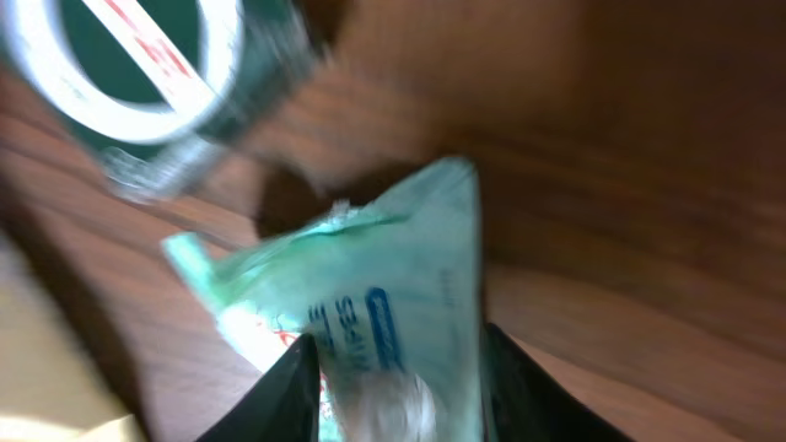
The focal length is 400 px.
Query: In the wrist-mounted camera's frame, is an up or a down shift needed to point at the mint-green crinkled plastic packet?
Result: Up
